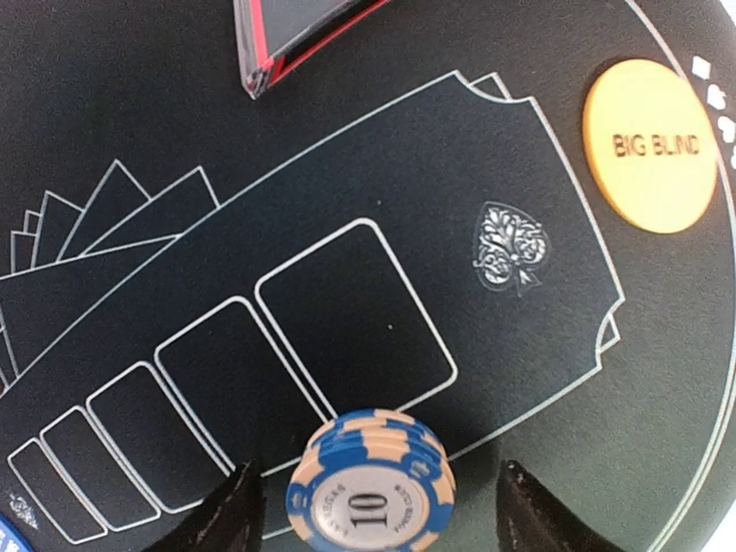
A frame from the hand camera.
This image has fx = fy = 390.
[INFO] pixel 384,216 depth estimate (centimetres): 8.7
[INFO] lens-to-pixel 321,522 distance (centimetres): 8.1
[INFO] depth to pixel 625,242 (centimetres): 8.9
